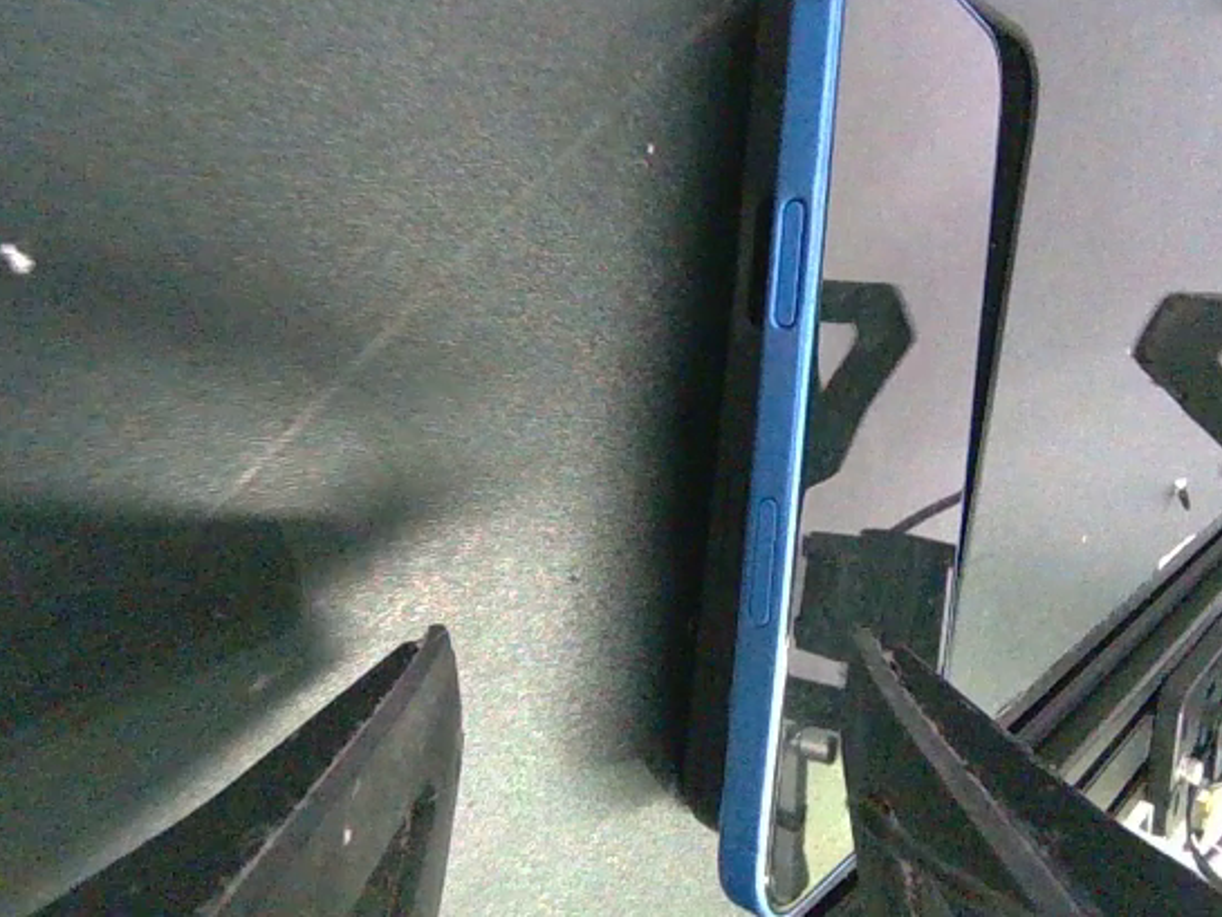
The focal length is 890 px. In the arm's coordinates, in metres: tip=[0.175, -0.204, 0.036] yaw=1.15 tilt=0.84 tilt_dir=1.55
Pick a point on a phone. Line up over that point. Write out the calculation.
Phone: at (891, 131)
Where the gripper would land: (495, 613)
Offset right in the picture ≈ 0.058 m
Offset up in the picture ≈ 0.064 m
Picture right, in the arm's axes = (cos(yaw), sin(yaw)) = (cos(1.15), sin(1.15)) = (0.408, 0.913)
Picture up, in the arm's axes = (-sin(yaw), cos(yaw)) = (-0.913, 0.408)
Move = offset right × picture right + offset up × picture up = 0.058 × (0.408, 0.913) + 0.064 × (-0.913, 0.408) = (-0.035, 0.079) m
New position = tip + move = (0.175, -0.204) + (-0.035, 0.079) = (0.140, -0.125) m
Length of the move = √((-0.035)² + 0.079²) = 0.086 m
Lined up already (within 0.02 m)? 0.086 ≥ 0.02, so no
